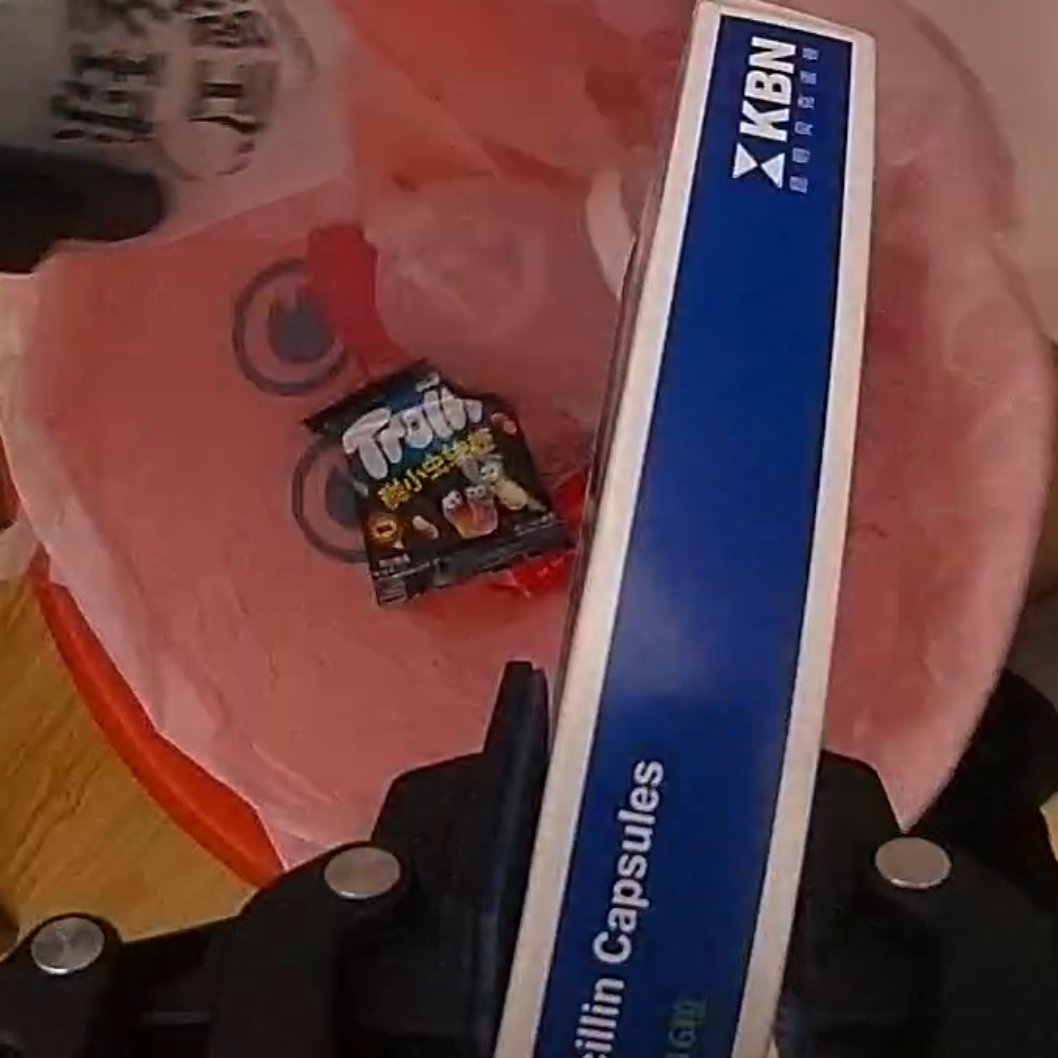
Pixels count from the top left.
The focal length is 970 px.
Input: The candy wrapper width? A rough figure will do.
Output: Edge to edge, the candy wrapper spans 3 inches.
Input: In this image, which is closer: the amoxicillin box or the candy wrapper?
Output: In this photo, of the amoxicillin box and the candy wrapper, the one closer to the camera is the amoxicillin box.
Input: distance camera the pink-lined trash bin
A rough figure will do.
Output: The estimated depth of the pink-lined trash bin from the camera is 8 inches.
